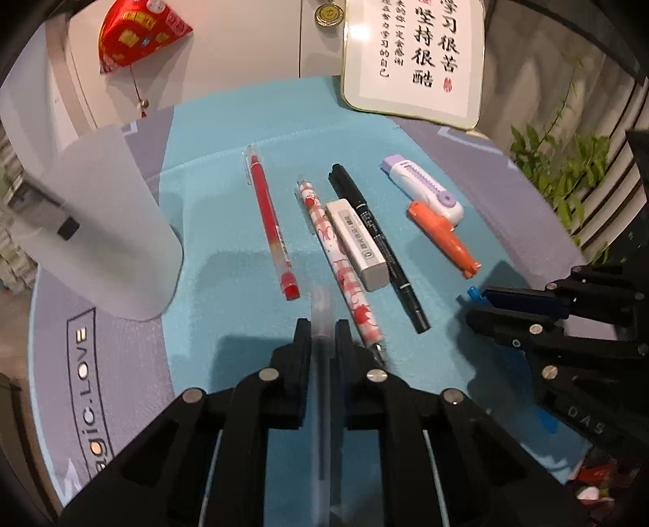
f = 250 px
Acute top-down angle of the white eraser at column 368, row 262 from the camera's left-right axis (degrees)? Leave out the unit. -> 66
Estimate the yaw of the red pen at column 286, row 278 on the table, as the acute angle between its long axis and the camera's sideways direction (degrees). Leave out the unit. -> 70
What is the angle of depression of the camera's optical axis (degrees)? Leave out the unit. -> 60
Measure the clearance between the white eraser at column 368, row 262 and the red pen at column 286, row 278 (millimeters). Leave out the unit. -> 32
